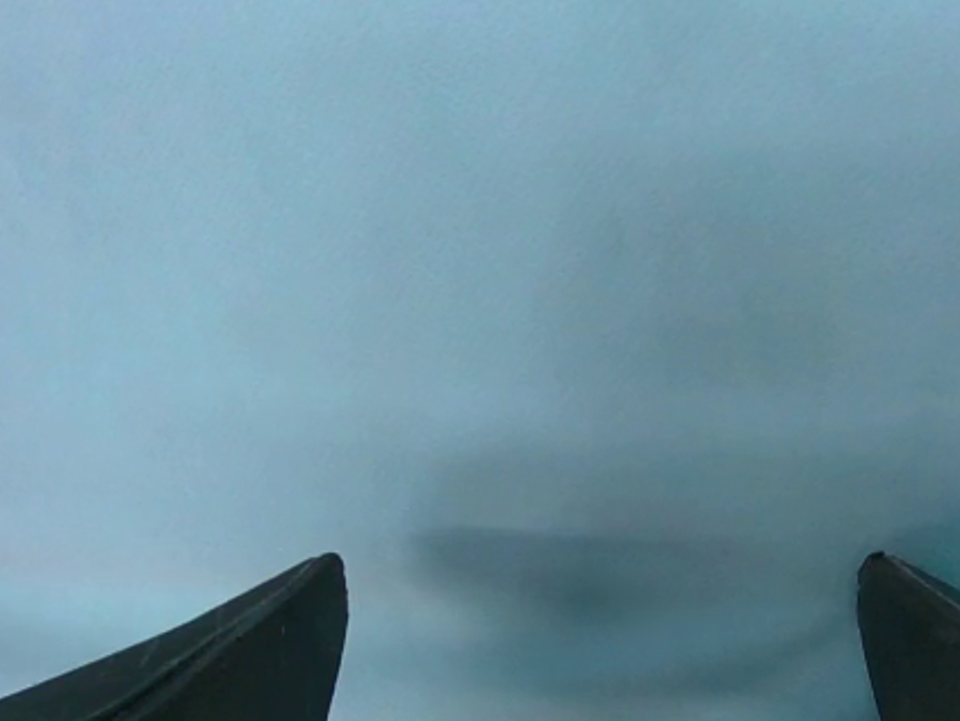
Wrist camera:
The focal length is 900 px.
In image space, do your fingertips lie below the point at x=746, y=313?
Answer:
yes
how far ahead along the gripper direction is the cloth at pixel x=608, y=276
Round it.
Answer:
~4 centimetres
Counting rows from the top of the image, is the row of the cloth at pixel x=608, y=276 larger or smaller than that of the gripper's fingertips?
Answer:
smaller
